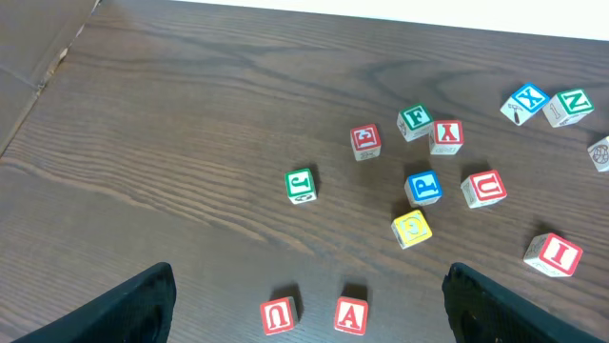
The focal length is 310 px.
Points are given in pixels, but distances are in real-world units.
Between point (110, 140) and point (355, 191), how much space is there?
1.209ft

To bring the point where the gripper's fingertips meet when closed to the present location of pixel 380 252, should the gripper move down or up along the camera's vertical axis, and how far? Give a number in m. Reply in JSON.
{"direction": "down", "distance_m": 0.056}

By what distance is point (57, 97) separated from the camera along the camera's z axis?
19.91 inches

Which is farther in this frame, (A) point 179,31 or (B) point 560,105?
(A) point 179,31

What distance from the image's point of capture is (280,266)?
1.176 ft

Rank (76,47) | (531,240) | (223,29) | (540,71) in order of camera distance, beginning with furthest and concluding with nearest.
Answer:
(76,47) → (223,29) → (540,71) → (531,240)

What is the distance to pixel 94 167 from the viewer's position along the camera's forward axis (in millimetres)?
447

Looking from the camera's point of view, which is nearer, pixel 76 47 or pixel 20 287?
pixel 20 287

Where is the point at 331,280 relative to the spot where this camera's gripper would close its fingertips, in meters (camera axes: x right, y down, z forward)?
(0.028, 0.088, 0.249)

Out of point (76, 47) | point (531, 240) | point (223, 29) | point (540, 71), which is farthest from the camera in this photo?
point (76, 47)

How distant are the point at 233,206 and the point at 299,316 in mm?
153

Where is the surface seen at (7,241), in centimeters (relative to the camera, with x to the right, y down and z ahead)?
(-41.7, 9.7, 42.6)

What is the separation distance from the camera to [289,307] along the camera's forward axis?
0.31 meters

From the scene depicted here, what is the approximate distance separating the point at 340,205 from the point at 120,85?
40.3 cm

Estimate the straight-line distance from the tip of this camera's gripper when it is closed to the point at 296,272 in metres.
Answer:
0.27

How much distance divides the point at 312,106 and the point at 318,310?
0.841ft

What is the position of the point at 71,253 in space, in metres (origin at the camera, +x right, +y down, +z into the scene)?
(-0.311, 0.109, 0.404)

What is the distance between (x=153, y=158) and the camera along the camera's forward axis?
0.44m

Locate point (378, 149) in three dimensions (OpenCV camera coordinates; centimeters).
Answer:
(8.4, -2.7, 36.5)

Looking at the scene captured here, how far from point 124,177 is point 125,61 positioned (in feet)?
0.69

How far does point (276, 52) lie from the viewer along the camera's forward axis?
466 mm

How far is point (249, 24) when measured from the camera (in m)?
0.49

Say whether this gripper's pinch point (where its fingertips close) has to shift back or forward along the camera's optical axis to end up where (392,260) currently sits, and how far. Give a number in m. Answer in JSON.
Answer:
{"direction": "forward", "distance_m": 0.247}

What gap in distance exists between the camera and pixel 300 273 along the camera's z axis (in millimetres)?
352

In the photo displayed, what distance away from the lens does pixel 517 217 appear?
0.34m

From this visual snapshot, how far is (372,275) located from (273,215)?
13.5cm
